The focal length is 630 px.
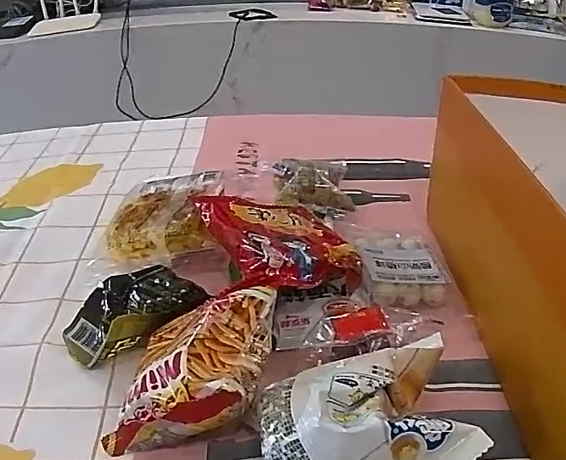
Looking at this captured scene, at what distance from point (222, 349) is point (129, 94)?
4.954ft

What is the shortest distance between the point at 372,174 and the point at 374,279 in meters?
0.196

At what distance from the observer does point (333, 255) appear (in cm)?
38.1

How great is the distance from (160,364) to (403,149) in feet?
1.308

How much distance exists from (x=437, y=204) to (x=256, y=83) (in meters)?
1.291

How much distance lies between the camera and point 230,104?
170.8cm

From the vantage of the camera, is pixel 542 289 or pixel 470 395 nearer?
pixel 542 289

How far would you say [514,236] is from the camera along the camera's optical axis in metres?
0.312

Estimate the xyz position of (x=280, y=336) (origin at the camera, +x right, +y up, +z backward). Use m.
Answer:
(-0.002, -0.062, -0.367)

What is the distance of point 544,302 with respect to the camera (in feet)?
0.905

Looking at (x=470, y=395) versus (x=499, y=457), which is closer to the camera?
(x=499, y=457)

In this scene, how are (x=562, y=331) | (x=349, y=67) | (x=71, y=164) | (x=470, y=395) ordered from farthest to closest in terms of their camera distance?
1. (x=349, y=67)
2. (x=71, y=164)
3. (x=470, y=395)
4. (x=562, y=331)

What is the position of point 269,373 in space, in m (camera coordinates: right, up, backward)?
(-0.008, -0.079, -0.346)

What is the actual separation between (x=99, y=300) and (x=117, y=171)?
240mm

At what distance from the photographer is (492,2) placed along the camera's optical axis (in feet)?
5.367

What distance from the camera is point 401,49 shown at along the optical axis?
162.8cm

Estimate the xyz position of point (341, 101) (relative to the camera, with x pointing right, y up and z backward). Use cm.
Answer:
(15.4, 35.4, -170.8)

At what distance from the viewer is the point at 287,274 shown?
351 millimetres

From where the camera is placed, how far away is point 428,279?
39.1 centimetres

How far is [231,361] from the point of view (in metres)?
0.294

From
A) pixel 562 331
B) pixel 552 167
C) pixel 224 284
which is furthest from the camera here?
pixel 552 167

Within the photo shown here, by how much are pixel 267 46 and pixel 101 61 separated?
1.464 feet
